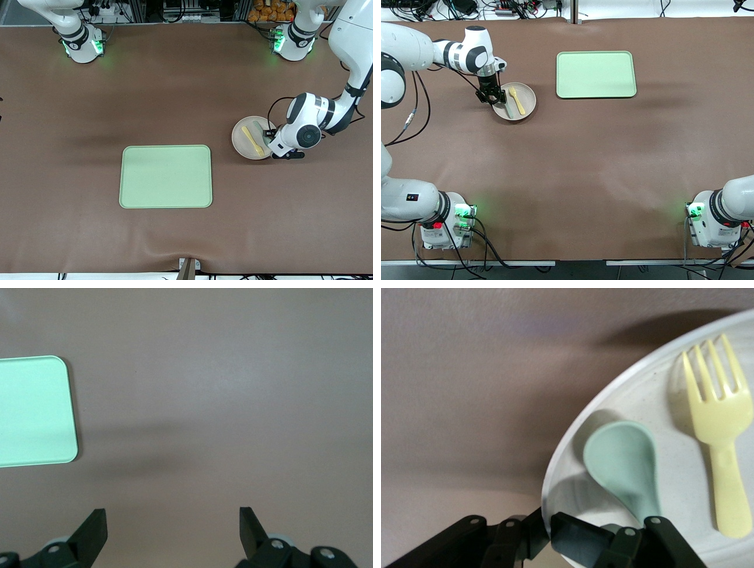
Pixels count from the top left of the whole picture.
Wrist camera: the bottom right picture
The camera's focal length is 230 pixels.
### In the real world, how wide is the teal-green spoon at (626, 463)?
A. 3.9 centimetres B. 6.6 centimetres
A

